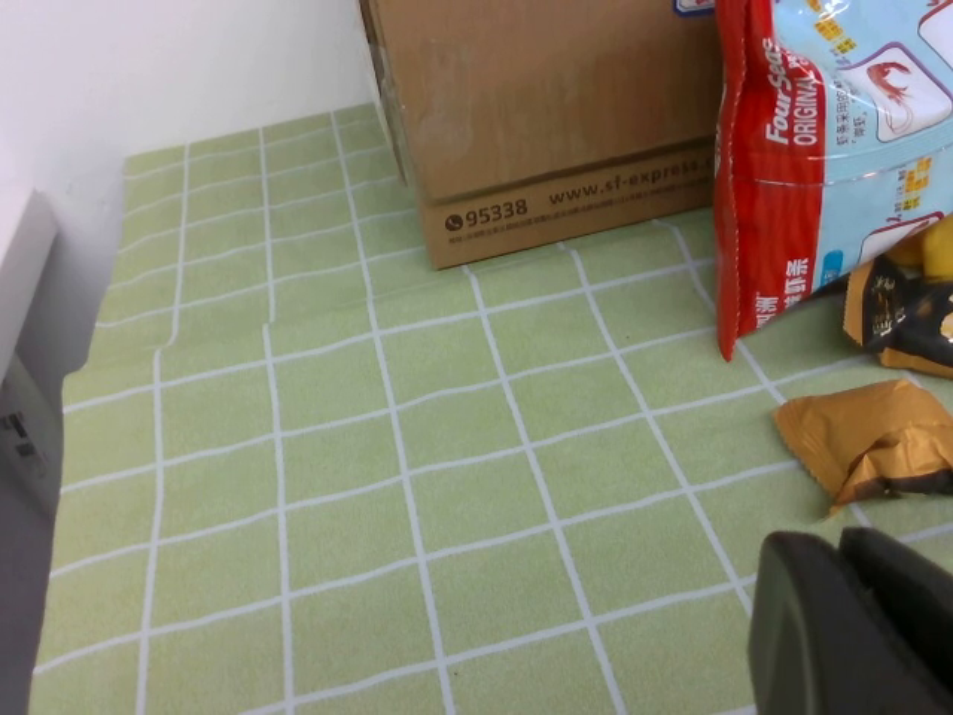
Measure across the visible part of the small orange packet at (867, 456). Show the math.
True span ≈ 3.7 cm
Opposite edges: (858, 387), (873, 496)
Apparent span = √((873 - 858)² + (496 - 387)²) = 110 px
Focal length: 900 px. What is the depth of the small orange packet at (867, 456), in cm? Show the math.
Depth = focal length × true span / apparent span = 900 × 3.7 / 110 = 30.3 cm
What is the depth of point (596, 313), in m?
0.40
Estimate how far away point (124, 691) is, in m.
0.29
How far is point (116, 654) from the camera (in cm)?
30.2
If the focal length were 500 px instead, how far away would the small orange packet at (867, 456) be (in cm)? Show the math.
Depth = focal length × true span / apparent span = 500 × 3.7 / 110 = 16.8 cm
